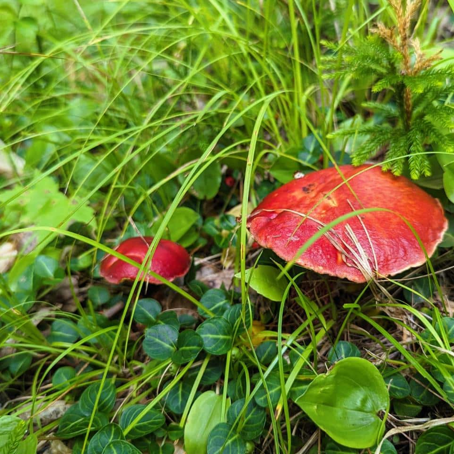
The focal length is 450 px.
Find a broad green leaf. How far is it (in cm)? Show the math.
Location: (348, 403)
Endpoints: (335, 365), (365, 447)
Span in the image = sqrt((365 - 335)^2 + (447 - 365)^2) = 87 px
Physical span ≈ 3.2 cm
Depth = focal length * physical span / span in the image = 450 * 3.2 / 87 = 16.6 cm
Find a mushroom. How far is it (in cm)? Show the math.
Location: (354, 233)
Endpoints: (247, 219), (446, 226)
Span in the image = sqrt((446 - 247)^2 + (226 - 219)^2) = 199 px
Physical span ≈ 8.5 cm
Depth = focal length * physical span / span in the image = 450 * 8.5 / 199 = 19.2 cm
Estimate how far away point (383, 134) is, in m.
0.22
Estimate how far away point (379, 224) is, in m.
0.18
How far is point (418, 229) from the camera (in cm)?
18.6
